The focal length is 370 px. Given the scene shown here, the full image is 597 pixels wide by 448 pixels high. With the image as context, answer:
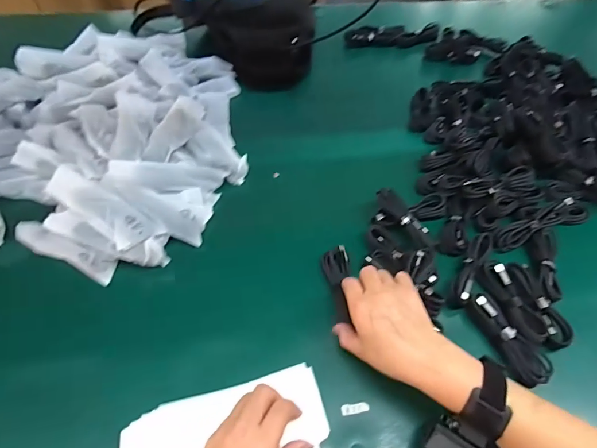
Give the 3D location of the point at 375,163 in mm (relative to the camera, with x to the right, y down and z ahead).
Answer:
(131, -101, 623)

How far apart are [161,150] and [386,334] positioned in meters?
0.415

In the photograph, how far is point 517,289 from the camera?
1.456 feet

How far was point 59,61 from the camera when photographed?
0.698 metres

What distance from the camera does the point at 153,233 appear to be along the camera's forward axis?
497mm

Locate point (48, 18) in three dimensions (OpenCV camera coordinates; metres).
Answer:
(-0.705, -0.583, 1.114)

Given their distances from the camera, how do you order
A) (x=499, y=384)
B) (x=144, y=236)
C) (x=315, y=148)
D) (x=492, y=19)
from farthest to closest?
(x=492, y=19) → (x=315, y=148) → (x=144, y=236) → (x=499, y=384)

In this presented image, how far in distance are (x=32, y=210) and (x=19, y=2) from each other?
1.812m

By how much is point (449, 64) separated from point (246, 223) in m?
0.597

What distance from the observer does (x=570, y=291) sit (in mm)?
867

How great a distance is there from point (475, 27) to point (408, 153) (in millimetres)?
2002

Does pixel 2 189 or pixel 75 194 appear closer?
pixel 75 194

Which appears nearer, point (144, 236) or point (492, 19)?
point (144, 236)

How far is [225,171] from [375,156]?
246 mm

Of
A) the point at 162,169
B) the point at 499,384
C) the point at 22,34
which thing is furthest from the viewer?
the point at 22,34

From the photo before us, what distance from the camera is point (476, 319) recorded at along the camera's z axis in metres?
0.431

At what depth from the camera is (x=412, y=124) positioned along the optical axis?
0.658 meters

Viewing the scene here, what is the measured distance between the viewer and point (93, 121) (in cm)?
61.0

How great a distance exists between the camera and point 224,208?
0.601 metres

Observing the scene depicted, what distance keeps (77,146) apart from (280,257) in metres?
0.350

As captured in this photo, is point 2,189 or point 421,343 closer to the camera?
point 421,343

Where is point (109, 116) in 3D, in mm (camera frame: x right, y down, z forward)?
(-297, -169, 614)

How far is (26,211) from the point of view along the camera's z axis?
610 millimetres
